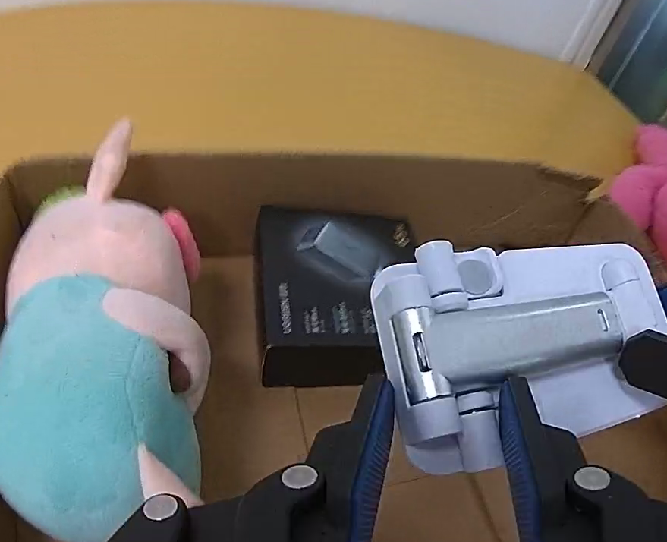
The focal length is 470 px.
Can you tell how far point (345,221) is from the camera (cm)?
29.0 centimetres
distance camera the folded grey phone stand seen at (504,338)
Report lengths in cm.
11.6 centimetres
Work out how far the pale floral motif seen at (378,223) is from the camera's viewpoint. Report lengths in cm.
Pale floral motif not found
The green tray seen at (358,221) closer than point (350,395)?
Not in frame
